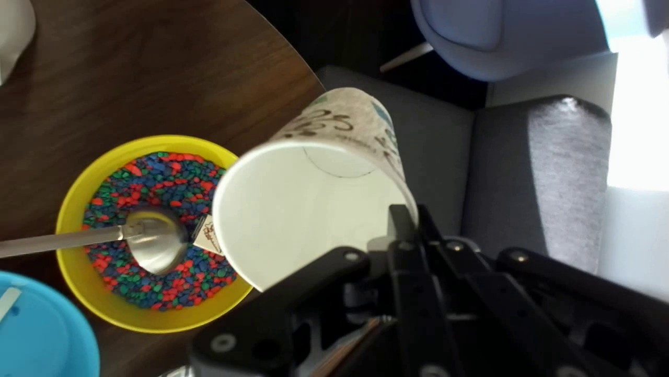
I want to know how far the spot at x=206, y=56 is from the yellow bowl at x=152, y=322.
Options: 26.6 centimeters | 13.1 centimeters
26.6 centimeters

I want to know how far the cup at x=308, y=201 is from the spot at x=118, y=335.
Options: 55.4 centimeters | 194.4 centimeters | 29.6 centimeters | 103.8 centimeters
29.6 centimeters

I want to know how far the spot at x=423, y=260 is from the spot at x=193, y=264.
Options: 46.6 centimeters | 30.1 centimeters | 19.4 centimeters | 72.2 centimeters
30.1 centimeters

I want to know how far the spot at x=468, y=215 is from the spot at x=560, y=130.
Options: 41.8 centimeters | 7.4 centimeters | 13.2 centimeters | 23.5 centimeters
41.8 centimeters

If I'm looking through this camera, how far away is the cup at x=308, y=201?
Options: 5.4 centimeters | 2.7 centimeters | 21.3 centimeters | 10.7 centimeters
21.3 centimeters

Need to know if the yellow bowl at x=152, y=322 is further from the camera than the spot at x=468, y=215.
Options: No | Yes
No

